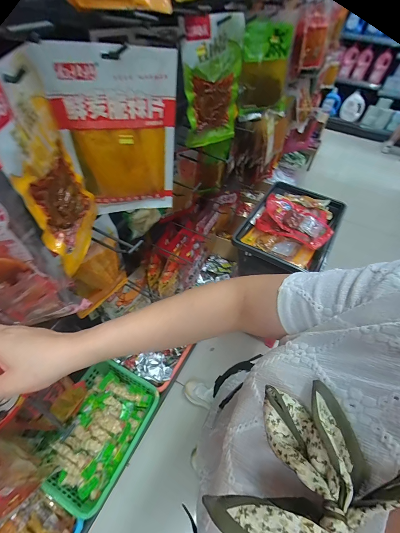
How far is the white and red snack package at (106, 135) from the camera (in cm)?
40.6
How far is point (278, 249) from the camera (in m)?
0.854
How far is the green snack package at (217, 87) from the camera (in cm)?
57.1
